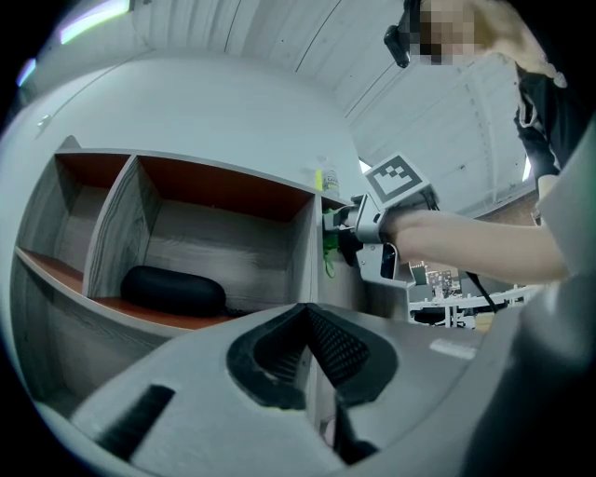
* **viewer distance to the spot at <236, 336>:** 0.06 m.
* **camera depth of the spot at <223, 224>:** 0.27 m.
* **deeper of the spot at <222, 238> and the spot at <199, 182>:** The spot at <222, 238>.
* **the spot at <227, 125> / the spot at <236, 336> distance:** 0.54 m.
* **camera-to-spot at <227, 125> distance:** 0.35 m.
* **shallower of the spot at <366, 289> and the spot at <299, 306>:** The spot at <299, 306>.
* **the spot at <223, 224> ↔ the spot at <299, 306> distance:** 0.25 m.
* **the spot at <366, 289> → the spot at <199, 182> length:** 0.49 m.
